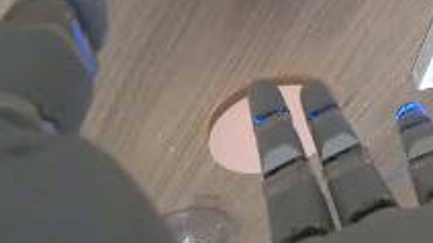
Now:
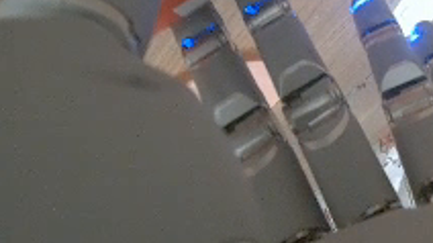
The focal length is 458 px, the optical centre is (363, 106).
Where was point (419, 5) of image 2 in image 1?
out of view
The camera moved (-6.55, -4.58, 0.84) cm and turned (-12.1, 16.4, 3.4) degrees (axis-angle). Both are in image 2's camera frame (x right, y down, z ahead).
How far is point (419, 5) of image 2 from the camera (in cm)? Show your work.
Same point in image 1: out of view, so can't triangulate
Estimated depth ≈ 31.7 cm
